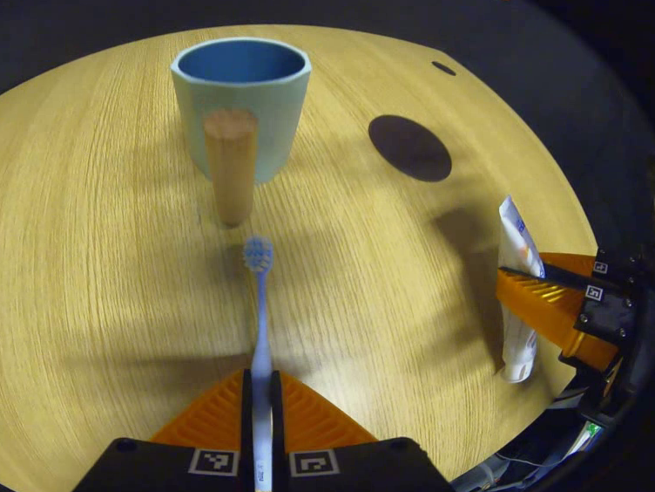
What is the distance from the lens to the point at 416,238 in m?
0.26

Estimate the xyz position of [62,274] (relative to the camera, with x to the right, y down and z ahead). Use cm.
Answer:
(-21.7, 2.6, 15.2)

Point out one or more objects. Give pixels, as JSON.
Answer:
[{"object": "toothbrush", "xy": [260, 320]}, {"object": "coaster", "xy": [409, 147]}, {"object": "cup", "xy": [243, 100]}]

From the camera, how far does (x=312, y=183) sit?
0.25 meters

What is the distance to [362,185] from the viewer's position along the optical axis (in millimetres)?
262

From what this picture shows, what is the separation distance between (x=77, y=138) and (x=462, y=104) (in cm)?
62.2

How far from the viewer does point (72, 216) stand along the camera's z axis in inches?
6.78

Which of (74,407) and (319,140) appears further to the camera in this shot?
(319,140)

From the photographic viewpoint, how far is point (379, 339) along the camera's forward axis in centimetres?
21.2

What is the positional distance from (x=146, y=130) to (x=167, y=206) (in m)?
0.12

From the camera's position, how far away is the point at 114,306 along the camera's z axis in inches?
6.31

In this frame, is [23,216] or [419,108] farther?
[419,108]

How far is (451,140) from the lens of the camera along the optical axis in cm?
35.2

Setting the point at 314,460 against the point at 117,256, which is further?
the point at 117,256

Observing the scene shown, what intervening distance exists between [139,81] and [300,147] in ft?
0.89

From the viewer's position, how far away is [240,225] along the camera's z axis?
0.21 meters

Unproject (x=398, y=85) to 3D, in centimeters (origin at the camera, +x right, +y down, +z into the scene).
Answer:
(13.8, -30.0, 38.6)

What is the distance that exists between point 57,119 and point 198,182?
277mm
